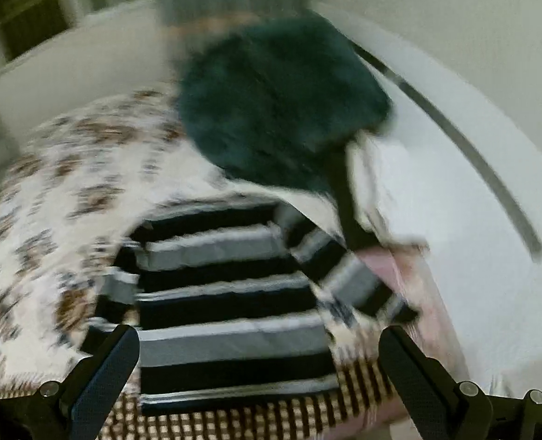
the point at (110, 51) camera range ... 1399 mm
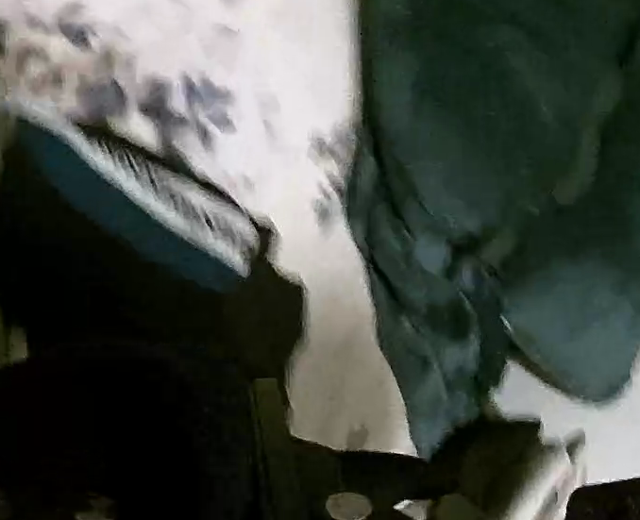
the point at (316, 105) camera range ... 366 mm
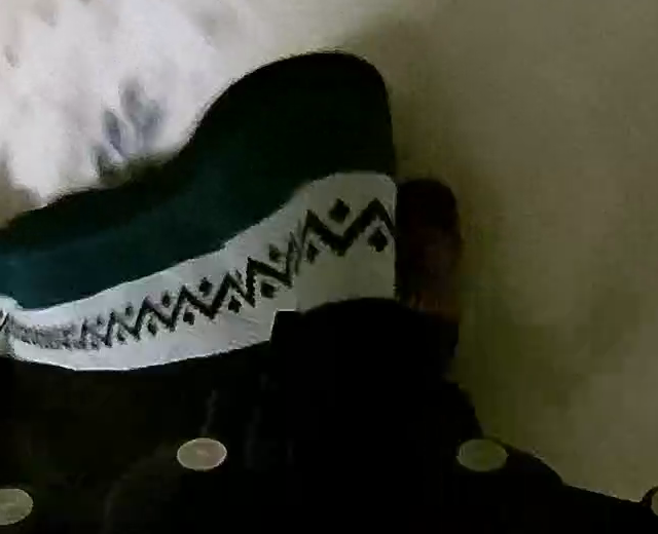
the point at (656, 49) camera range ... 98 mm
